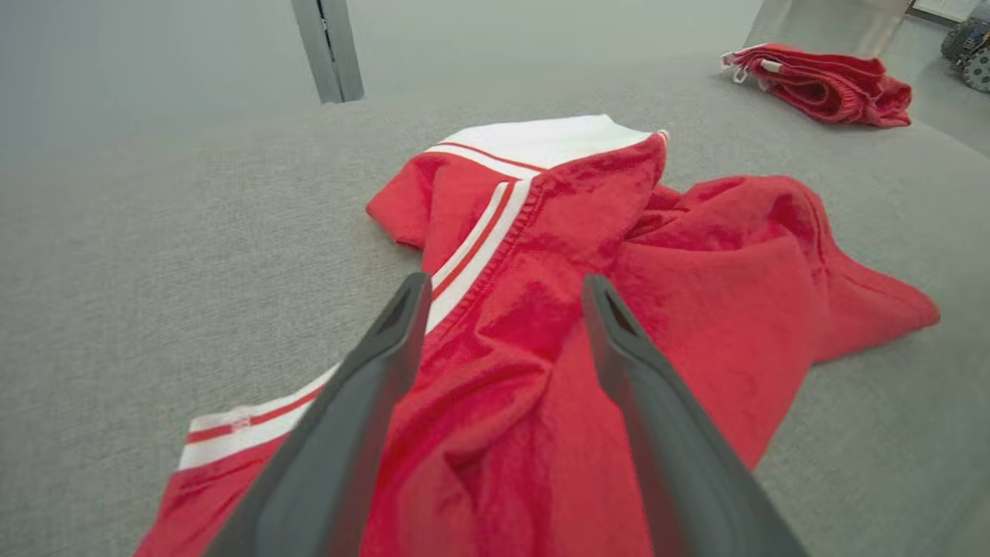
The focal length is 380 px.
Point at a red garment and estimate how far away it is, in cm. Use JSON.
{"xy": [840, 87], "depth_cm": 33.6}
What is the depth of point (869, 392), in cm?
18.6
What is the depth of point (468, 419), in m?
0.15
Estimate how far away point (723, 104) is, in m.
0.38
